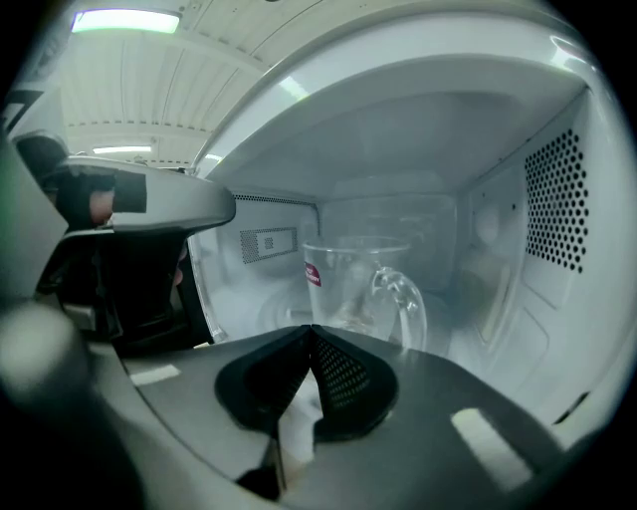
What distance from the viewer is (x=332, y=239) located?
0.339 metres

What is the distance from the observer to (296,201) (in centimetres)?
28.5

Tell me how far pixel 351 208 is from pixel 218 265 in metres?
0.258

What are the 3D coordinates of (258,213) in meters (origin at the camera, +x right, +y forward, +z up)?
(-0.093, 0.229, 0.062)

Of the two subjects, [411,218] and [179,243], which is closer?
[179,243]

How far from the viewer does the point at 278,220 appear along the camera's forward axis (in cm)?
27.5

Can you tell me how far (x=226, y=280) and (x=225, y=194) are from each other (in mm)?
157

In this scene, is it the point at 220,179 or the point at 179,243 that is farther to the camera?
the point at 220,179

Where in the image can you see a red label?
(313, 275)

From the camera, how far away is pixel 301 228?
0.329 metres

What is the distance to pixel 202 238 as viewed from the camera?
15.9 centimetres

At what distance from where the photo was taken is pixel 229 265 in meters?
0.203

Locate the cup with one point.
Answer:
[351, 283]

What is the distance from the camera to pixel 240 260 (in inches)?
8.76

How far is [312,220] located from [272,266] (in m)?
0.136

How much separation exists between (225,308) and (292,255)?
17.0cm

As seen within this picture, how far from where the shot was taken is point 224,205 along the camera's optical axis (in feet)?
0.277

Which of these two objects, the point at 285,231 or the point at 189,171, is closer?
the point at 189,171

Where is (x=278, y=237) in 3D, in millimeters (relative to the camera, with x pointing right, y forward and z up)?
(-74, 288, 28)
